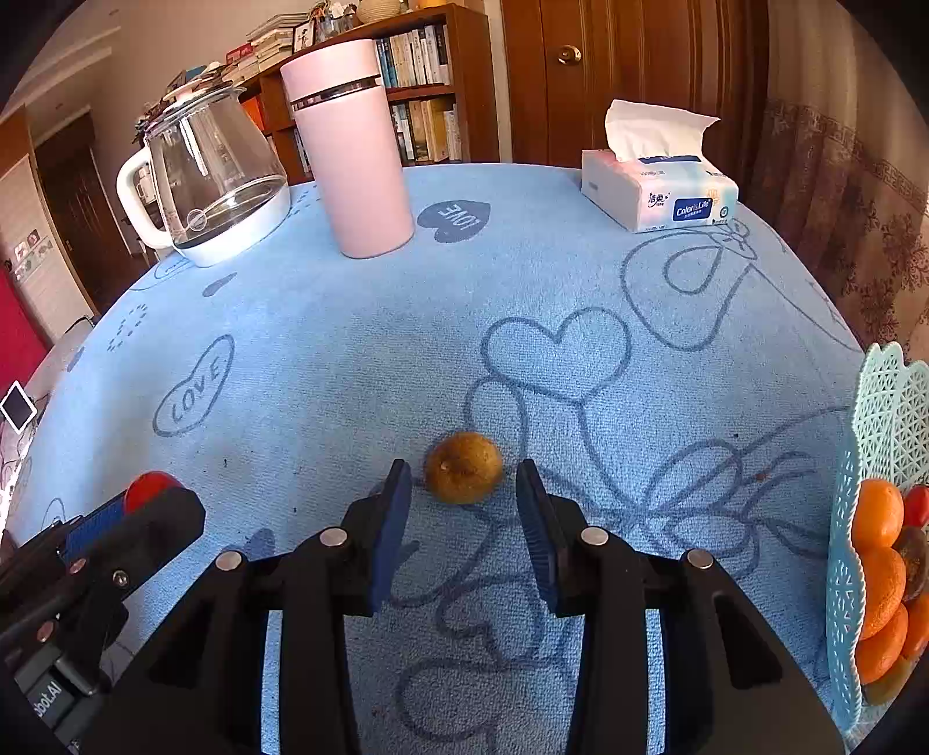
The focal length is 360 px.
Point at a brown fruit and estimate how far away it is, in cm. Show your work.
Pixel: (465, 465)
Endpoints: (425, 468), (502, 468)
Apparent size = 502 − 425 = 77 px
Actual size ≈ 2.7 cm
Distance = focal length × actual size / apparent size = 360 × 2.7 / 77 = 12.6 cm
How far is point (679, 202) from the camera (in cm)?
22.0
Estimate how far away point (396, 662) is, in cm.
9.2
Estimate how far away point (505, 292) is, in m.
0.20
